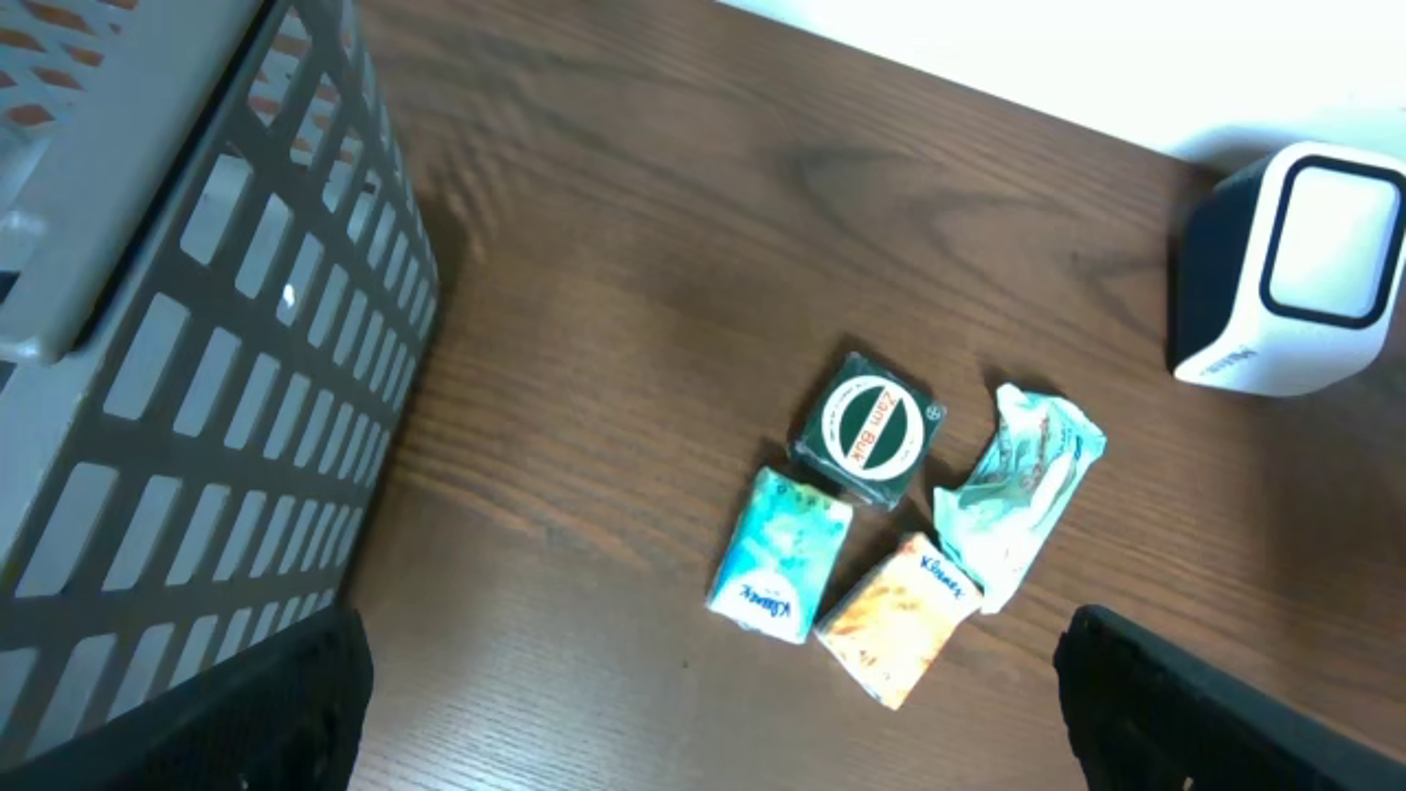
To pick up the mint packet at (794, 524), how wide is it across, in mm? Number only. 51
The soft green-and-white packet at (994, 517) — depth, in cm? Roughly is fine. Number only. 36
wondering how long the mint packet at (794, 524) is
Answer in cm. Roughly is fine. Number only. 7
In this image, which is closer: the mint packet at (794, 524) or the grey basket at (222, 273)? grey basket
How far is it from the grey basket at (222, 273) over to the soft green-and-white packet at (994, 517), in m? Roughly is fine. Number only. 0.34
